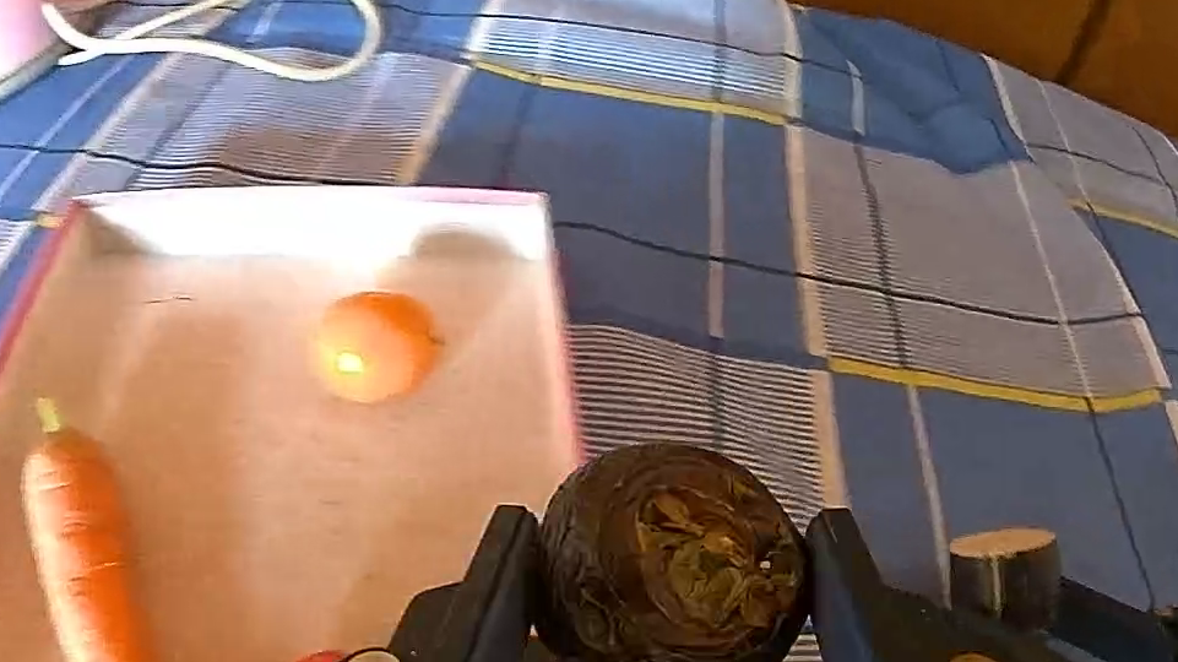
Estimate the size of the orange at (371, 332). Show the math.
True span ≈ 3.2 cm
Opposite edges: (362, 292), (388, 398)
Span in the image = √((388 - 362)² + (398 - 292)²) = 109 px
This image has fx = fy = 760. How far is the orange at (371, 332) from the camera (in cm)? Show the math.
Depth = focal length × true span / span in the image = 760 × 3.2 / 109 = 22.3 cm
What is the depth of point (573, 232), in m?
0.296
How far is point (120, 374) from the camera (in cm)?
20.4
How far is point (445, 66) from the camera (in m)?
0.352
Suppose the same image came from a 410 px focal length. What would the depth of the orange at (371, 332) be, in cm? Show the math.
Depth = focal length × true span / span in the image = 410 × 3.2 / 109 = 12.0 cm
